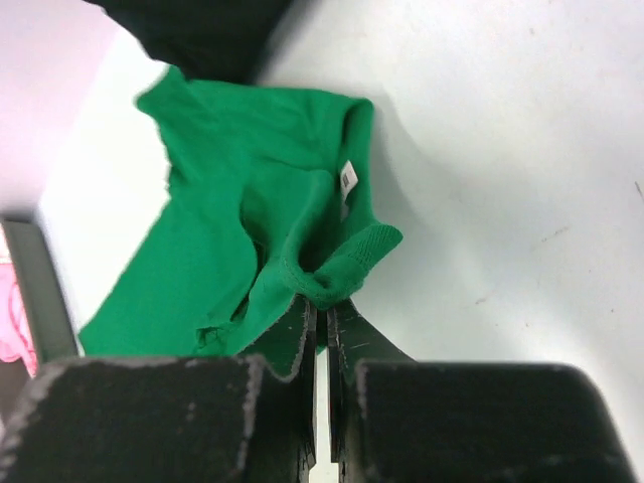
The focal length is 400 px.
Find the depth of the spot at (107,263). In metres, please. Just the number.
0.581

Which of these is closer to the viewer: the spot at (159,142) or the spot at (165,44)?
spot at (165,44)

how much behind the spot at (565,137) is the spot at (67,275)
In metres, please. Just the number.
0.441

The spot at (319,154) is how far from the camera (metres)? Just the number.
0.309

